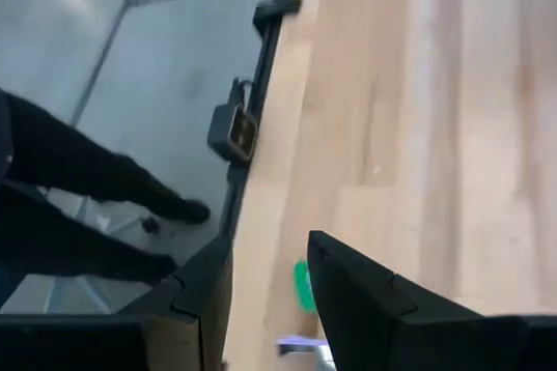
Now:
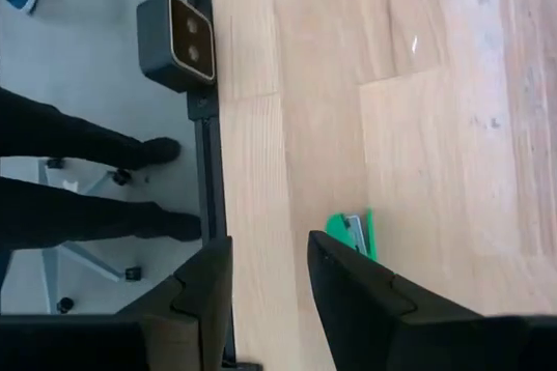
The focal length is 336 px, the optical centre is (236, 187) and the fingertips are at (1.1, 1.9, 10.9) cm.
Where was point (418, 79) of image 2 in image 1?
[375, 191]
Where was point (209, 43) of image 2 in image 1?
[252, 136]
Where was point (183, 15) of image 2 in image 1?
[241, 116]
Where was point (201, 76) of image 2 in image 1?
[242, 155]
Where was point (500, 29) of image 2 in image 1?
[425, 173]
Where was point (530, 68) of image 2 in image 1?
[439, 201]
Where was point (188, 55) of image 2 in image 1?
[237, 140]
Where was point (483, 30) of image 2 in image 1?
[418, 172]
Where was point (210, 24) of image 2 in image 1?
[256, 126]
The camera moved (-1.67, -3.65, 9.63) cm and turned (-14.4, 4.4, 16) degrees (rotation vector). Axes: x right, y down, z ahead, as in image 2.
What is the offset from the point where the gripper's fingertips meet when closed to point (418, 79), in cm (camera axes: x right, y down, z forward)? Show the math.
Same point in image 1: (375, 191)
Lens distortion: small
Corrected for the turn = (375, 191) rotated by (14.4, -4.4, -16) degrees = (335, 71)
Shift in x = 335 - 418 = -83 px
Pixels from centre = 335 - 236 = 99 px
Depth = (focal length · move right - pixels from centre · move ahead) / shift = (336 · (-1.67) - 99 · 9.63) / (-83) = (-561.12 - 953.37) / (-83) = -1514.49 / (-83) = 18.2 cm
Right of the camera ≈ 10.0 cm
Down from the camera ≈ -5.9 cm
From the fingertips = (right, down, depth) - fingertips = (10.0, -5.9, 18.2) - (1.1, 1.9, 10.9) = (8.9, -7.8, 7.3) cm
If I closed now, would that point be between the fingertips? no
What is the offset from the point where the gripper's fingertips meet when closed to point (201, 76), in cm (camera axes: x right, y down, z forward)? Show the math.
Same point in image 1: (242, 155)
Lens distortion: small
Corrected for the turn = (242, 155) rotated by (14.4, -4.4, -16) degrees = (194, 70)
Shift in x = 194 - 201 = -7 px, too small to triangulate
Depth ≈ 21.2 cm
Right of the camera = (x - centre x) · depth / focal length = (201 - 236) · 21.2 / 336 = -2.2 cm
Down from the camera = (y - centre y) · depth / focal length = (76 - 187) · 21.2 / 336 = -7.0 cm
From the fingertips = (right, down, depth) - fingertips = (-2.2, -7.0, 21.2) - (1.1, 1.9, 10.9) = (-3.3, -8.9, 10.3) cm
If I closed now, would that point be between the fingertips? no
